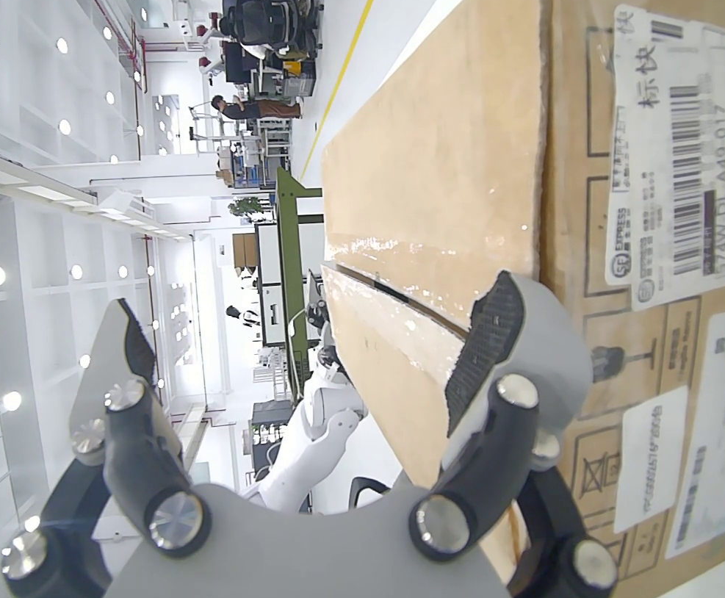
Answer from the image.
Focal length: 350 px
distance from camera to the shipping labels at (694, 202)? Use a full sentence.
The camera sees the shipping labels at (694, 202) at a depth of 0.3 ft.
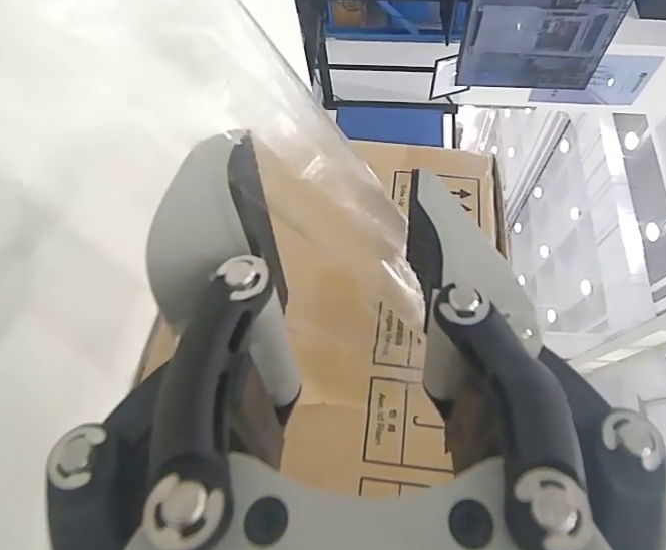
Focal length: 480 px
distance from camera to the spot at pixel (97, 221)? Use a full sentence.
The camera sees the spot at pixel (97, 221) at a depth of 0.6 ft.
